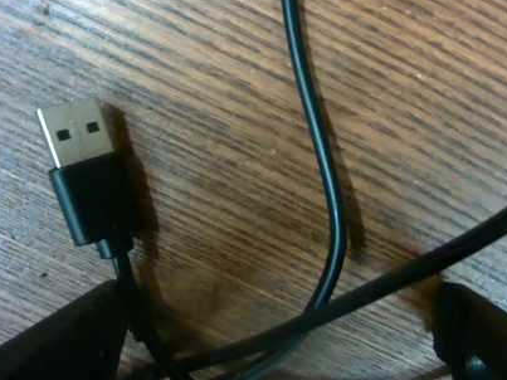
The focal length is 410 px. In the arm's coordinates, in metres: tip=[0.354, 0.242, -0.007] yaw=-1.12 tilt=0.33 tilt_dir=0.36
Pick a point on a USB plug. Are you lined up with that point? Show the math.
USB plug: at (91, 180)
Spot straight below the gripper: (285, 296)
Offset right in the image ≈ -0.043 m
Offset up in the image ≈ 0.029 m
Image right, in the arm's axes = (cos(yaw), sin(yaw)) = (cos(-1.12), sin(-1.12)) = (0.436, -0.900)
Image up, in the arm's axes = (-sin(yaw), cos(yaw)) = (0.900, 0.436)
Move = offset right × image right + offset up × image up = -0.043 × (0.436, -0.900) + 0.029 × (0.900, 0.436) = (0.007, 0.051) m
Target = tip + move = (0.354, 0.242) + (0.007, 0.051) = (0.361, 0.293) m
Length of the move = √(0.007² + 0.051²) = 0.051 m
Lined up (within 0.02 m)? 0.051 ≥ 0.02, so no
